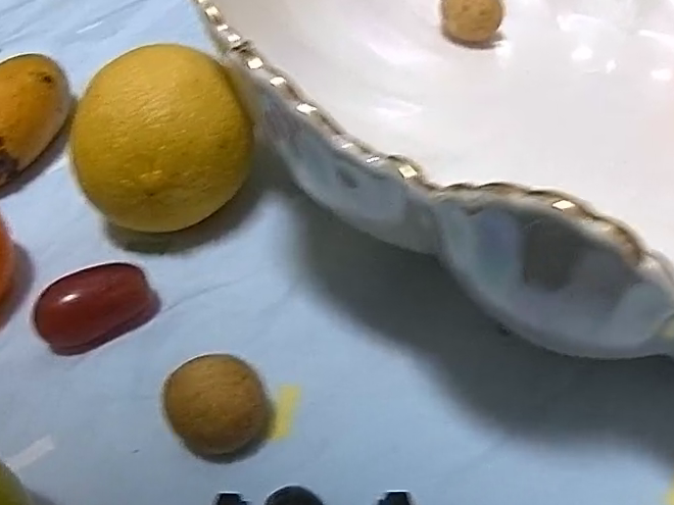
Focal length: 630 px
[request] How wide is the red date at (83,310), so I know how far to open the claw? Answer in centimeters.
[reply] 2.0 cm
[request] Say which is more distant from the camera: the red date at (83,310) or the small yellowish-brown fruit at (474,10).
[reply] The small yellowish-brown fruit
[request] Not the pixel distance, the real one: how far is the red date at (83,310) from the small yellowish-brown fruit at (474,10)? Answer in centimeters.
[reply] 18.0 cm
